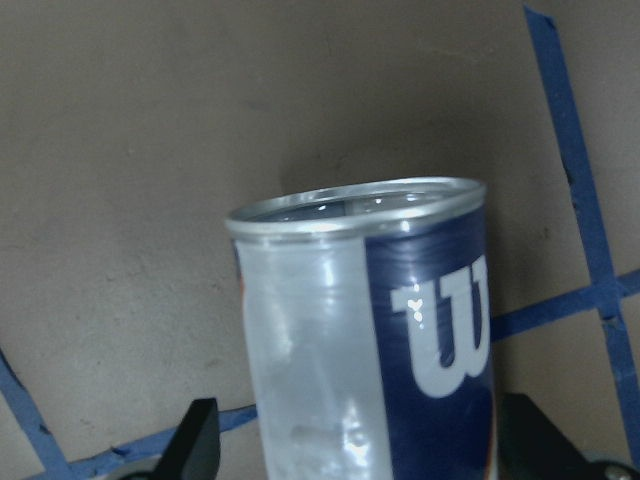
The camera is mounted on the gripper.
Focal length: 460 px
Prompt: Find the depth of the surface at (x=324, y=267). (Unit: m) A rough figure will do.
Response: Around 0.12 m

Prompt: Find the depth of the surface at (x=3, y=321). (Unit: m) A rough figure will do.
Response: Around 0.18 m

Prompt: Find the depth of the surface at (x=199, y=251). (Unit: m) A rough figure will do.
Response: Around 0.18 m

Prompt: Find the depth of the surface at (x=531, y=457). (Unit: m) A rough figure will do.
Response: Around 0.12 m

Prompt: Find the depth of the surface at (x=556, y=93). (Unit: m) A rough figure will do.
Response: Around 0.17 m

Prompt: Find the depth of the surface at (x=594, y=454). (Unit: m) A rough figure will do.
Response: Around 0.20 m

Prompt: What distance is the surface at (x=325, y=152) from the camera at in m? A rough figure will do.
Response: Around 0.17 m

